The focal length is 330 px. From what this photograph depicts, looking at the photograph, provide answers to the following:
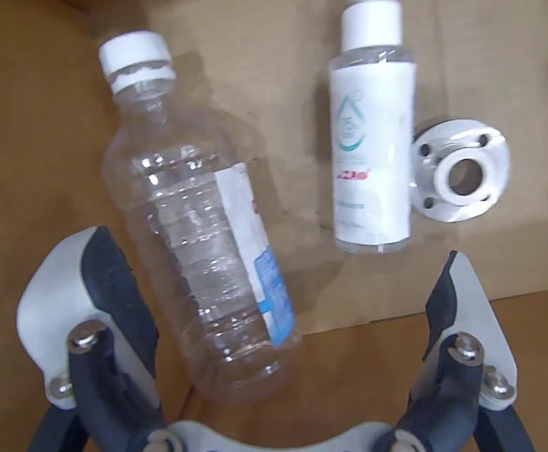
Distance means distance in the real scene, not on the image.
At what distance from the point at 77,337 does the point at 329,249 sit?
154 millimetres

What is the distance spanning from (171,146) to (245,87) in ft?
0.210

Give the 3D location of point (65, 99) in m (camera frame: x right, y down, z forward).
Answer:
(-0.101, -0.061, 0.158)

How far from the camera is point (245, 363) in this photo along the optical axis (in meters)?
0.163

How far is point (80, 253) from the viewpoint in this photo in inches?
3.52

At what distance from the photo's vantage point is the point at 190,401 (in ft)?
0.621

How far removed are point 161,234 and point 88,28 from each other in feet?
0.426

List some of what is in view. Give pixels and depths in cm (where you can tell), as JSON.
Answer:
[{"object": "metal flange", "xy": [459, 170], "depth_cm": 16.7}, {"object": "white spray bottle", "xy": [372, 148], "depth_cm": 15.7}, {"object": "clear plastic bottle", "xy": [200, 235]}]

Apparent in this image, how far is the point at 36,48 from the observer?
0.146 metres

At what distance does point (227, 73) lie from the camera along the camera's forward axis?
0.592 feet

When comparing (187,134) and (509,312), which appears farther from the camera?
(509,312)

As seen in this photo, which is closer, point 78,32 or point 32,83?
point 32,83

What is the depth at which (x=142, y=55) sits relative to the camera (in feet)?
0.458

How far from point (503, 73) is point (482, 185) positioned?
0.203 feet

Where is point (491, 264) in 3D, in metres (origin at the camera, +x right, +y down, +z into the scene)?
(0.136, 0.024, 0.196)

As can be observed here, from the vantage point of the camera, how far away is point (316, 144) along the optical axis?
186mm

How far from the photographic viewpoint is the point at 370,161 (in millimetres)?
159

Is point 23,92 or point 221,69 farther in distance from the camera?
point 221,69
